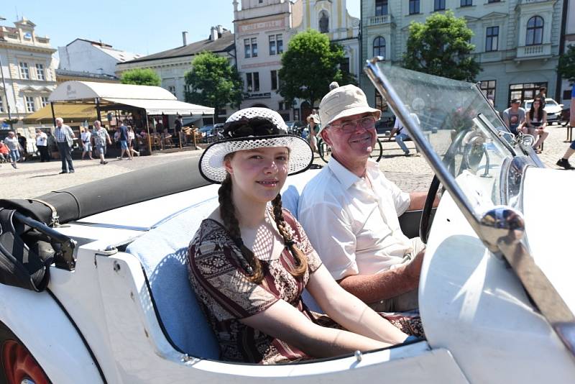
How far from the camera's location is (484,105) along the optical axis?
2.08 m

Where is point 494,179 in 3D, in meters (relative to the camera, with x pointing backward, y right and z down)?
(-1.51, 0.80, -0.05)

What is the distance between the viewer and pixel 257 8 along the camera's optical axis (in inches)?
1602

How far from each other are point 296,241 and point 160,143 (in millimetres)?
19220

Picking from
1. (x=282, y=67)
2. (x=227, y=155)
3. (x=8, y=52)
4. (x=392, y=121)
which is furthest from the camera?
(x=8, y=52)

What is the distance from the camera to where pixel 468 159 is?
5.01 ft

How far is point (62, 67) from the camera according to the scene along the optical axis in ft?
179

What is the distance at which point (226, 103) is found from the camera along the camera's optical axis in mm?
39031

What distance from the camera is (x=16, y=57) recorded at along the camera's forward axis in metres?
43.5

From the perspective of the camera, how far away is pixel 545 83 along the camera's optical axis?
29.6 meters

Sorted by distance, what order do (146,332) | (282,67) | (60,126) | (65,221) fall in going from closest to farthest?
(146,332) → (65,221) → (60,126) → (282,67)

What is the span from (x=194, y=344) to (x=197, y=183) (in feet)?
3.93

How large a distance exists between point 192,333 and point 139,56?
66.7 metres

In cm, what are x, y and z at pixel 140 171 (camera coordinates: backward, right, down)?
(-237, -89, -12)

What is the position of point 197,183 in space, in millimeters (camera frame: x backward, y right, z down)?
(-2383, -551, -50)

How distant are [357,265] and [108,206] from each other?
1304 millimetres

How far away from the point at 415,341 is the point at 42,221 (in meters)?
1.61

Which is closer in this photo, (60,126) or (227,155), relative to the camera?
(227,155)

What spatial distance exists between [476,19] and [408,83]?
1396 inches

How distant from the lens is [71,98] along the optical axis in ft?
56.7

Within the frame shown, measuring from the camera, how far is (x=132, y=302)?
1255 millimetres

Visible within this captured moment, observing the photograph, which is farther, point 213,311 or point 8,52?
point 8,52

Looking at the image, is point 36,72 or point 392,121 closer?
point 392,121
